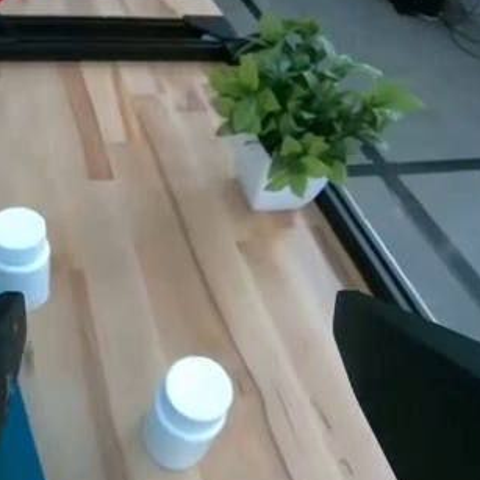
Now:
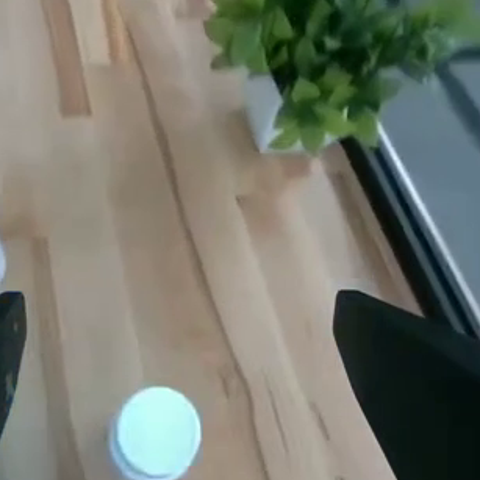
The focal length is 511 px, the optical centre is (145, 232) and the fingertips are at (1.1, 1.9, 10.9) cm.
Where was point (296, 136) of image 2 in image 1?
[285, 182]
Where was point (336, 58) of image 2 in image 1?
[311, 129]
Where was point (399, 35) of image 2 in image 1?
[355, 111]
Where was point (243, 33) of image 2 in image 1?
[241, 107]
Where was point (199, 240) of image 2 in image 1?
[208, 274]
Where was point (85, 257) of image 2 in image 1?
[115, 284]
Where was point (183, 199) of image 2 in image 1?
[193, 243]
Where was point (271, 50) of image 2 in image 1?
[263, 120]
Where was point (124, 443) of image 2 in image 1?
[173, 395]
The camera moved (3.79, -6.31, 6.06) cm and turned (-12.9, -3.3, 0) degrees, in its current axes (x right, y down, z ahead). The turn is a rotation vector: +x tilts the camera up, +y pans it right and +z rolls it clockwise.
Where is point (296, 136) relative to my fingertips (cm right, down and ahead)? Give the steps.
Match in image 1: (285, 182)
Lens distortion: small
Corrected for the turn = (285, 182) rotated by (12.9, 3.3, 0) degrees = (325, 59)
Shift in y = 59 - 136 = -77 px
Pixels from centre = 59 - 232 = -173 px
Depth = (focal length * move down - pixels from centre * move ahead) / shift = (511 * (-6.31) - (-173) * 6.06) / (-77) = (-3224.41 - (-1048.38)) / (-77) = -2176.03 / (-77) = 28.3 cm
Right of the camera = (x - centre x) * depth / focal length = (296 - 145) * 28.3 / 511 = 8.4 cm
Down from the camera = (y - centre y) * depth / focal length = (136 - 232) * 28.3 / 511 = -5.3 cm
From the fingertips = (right, down, depth) - fingertips = (8.4, -5.3, 28.3) - (1.1, 1.9, 10.9) = (7.3, -7.2, 17.4) cm
Between the fingers? no
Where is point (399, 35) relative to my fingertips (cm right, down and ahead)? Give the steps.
Match in image 1: (355, 111)
Lens distortion: small
Corrected for the turn = (355, 111) rotated by (12.9, 3.3, 0) degrees = (410, -25)
Shift in y = -25 - 35 = -60 px
Pixels from centre = -25 - 232 = -257 px
Depth = (focal length * move down - pixels from centre * move ahead) / shift = (511 * (-6.31) - (-257) * 6.06) / (-60) = (-3224.41 - (-1557.42)) / (-60) = -1666.99 / (-60) = 27.8 cm
Right of the camera ~ 14.0 cm
Down from the camera ~ -10.8 cm
From the fingertips = (right, down, depth) - fingertips = (14.0, -10.8, 27.8) - (1.1, 1.9, 10.9) = (12.9, -12.7, 16.9) cm
Between the fingers? no
